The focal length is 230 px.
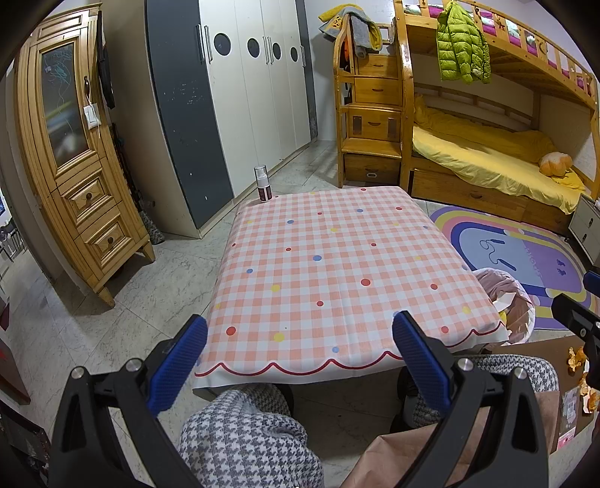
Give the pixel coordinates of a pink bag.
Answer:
(510,297)

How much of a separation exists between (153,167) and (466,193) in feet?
6.27

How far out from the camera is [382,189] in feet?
1.99

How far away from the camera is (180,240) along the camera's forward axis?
4.245ft

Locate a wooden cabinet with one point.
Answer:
(71, 158)

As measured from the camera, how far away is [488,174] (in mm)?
1035

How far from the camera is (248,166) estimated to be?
155.7cm

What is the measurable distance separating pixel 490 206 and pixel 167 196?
2062mm

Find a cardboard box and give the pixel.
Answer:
(564,398)

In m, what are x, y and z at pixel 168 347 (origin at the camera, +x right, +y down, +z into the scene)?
(-0.053, 0.038, 0.077)

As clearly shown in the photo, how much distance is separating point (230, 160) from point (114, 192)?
76.9 centimetres

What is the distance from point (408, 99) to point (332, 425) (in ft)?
5.19

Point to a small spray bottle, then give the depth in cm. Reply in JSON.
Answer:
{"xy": [263, 184], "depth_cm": 57.5}

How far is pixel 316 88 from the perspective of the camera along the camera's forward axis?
231.8 cm

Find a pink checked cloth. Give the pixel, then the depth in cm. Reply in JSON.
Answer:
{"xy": [330, 263], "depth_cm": 39.8}

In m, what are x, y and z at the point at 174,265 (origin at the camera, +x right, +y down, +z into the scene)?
(-0.676, 0.066, 1.121)

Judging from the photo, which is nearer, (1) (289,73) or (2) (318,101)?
(1) (289,73)

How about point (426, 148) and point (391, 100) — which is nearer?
point (426, 148)

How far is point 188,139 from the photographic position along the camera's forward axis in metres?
1.00

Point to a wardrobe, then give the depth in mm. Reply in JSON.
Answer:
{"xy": [244, 94], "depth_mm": 1281}

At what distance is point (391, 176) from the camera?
150.3 cm

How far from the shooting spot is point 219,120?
116.4 centimetres

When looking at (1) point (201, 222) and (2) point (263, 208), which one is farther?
(1) point (201, 222)
